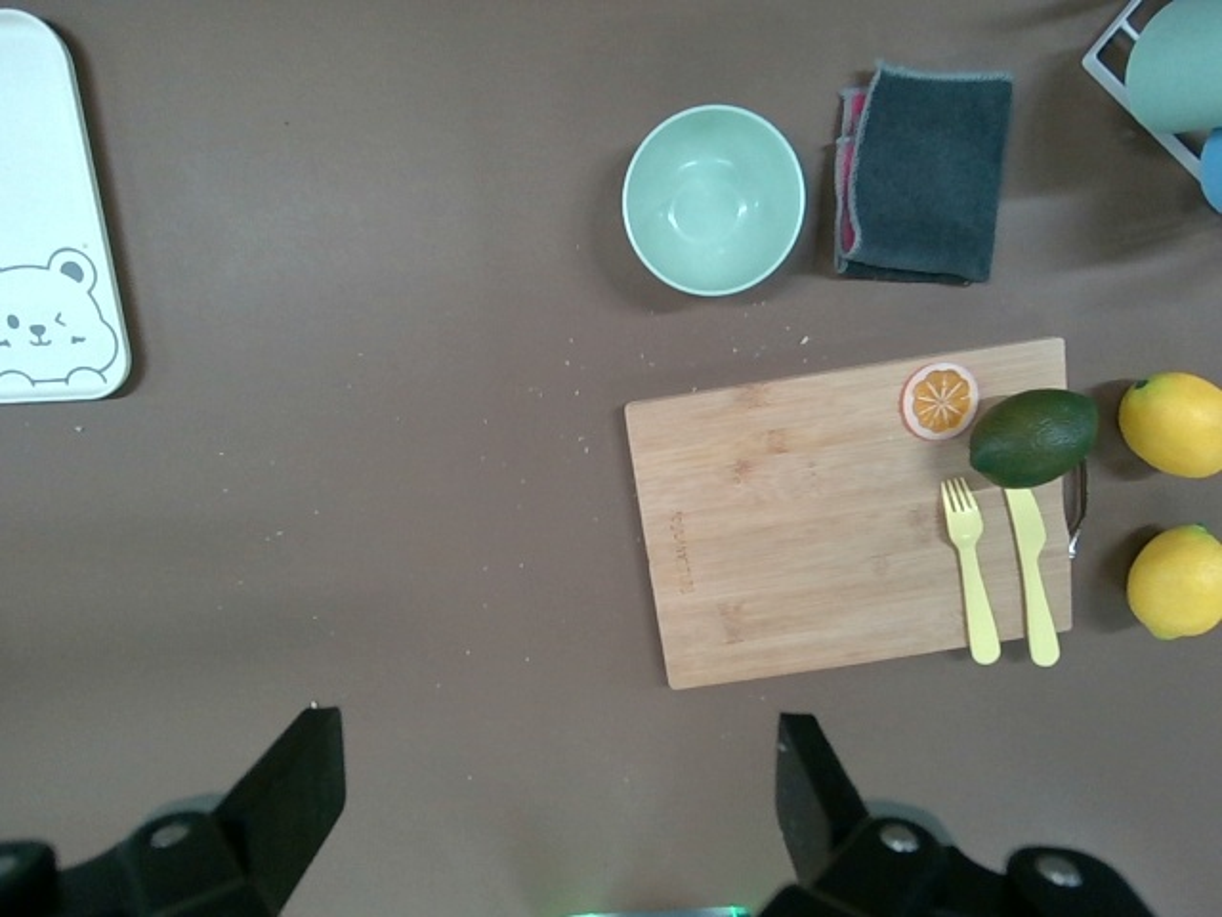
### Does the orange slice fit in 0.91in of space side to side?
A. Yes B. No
B. No

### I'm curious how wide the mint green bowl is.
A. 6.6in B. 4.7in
B. 4.7in

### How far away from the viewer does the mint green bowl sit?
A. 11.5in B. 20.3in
B. 20.3in

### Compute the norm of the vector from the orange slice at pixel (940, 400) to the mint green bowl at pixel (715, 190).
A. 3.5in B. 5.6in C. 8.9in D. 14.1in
C. 8.9in

